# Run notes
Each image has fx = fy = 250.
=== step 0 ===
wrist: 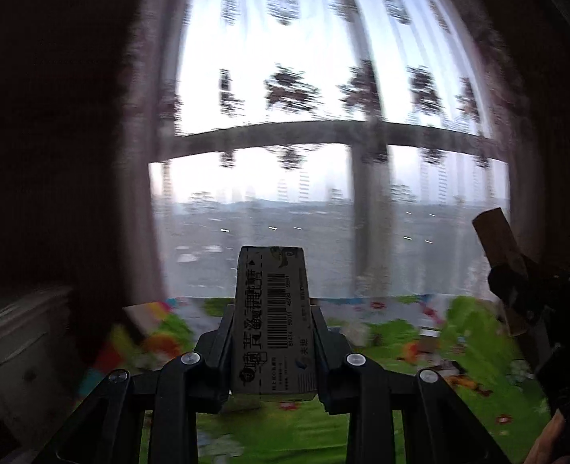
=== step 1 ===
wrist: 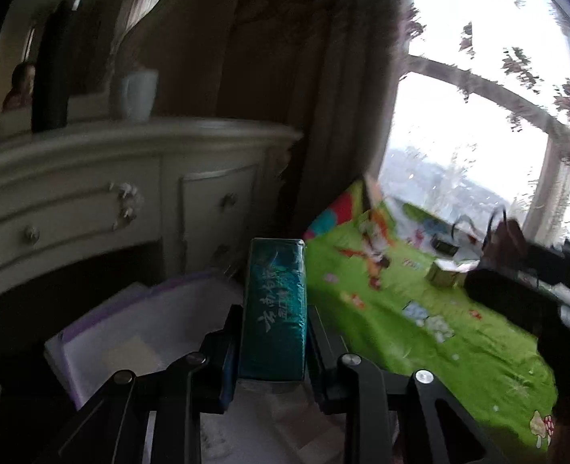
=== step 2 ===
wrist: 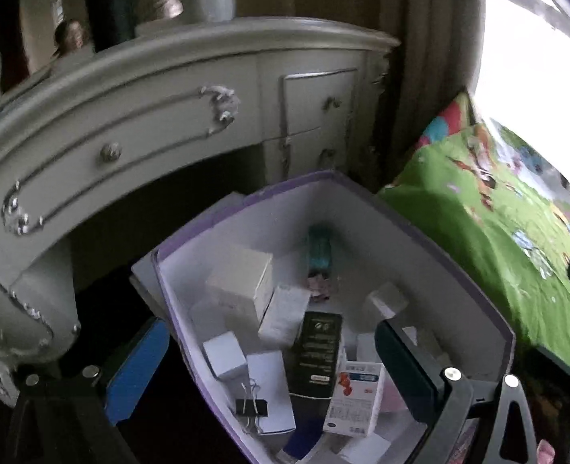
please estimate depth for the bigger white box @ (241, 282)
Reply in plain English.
The camera's distance to the bigger white box @ (241, 282) comes out to 220 mm.
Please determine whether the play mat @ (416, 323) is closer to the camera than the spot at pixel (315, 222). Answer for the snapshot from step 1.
Yes
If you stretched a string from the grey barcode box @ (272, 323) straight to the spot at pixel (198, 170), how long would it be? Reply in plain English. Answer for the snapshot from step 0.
As the crow flies, the grey barcode box @ (272, 323) to the spot at pixel (198, 170) is 718 mm.
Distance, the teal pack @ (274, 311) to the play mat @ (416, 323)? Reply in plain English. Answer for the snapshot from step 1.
Straight-line distance, the teal pack @ (274, 311) to the play mat @ (416, 323): 321 mm.
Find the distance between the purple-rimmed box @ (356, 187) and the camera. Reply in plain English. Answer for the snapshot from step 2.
The distance from the camera to the purple-rimmed box @ (356, 187) is 292 mm.
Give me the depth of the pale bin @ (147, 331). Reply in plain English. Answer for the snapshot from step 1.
The camera is separated from the pale bin @ (147, 331) by 281 mm.
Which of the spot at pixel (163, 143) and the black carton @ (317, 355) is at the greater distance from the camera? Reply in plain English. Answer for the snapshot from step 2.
Given the spot at pixel (163, 143) and the black carton @ (317, 355), the farther one from the lens is the spot at pixel (163, 143).
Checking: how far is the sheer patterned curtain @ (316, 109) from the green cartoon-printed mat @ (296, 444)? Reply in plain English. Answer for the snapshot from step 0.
Going straight from the sheer patterned curtain @ (316, 109) to the green cartoon-printed mat @ (296, 444) covers 784 mm.
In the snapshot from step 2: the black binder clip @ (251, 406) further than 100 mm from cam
Yes
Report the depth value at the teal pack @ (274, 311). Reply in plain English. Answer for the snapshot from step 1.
The camera sees the teal pack @ (274, 311) at a depth of 98 mm.
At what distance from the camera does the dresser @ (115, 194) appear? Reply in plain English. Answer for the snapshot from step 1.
The dresser @ (115, 194) lies at roughly 306 mm from the camera.
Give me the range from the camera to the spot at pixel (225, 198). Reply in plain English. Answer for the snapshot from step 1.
The distance between the lens and the spot at pixel (225, 198) is 479 mm.
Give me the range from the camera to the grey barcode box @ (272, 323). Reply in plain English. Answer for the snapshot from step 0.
The distance between the lens and the grey barcode box @ (272, 323) is 100 mm.
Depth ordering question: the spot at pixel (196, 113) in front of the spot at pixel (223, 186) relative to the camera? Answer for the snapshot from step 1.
No
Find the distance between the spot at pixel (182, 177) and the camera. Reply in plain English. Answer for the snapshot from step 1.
The spot at pixel (182, 177) appears at a camera distance of 380 mm.
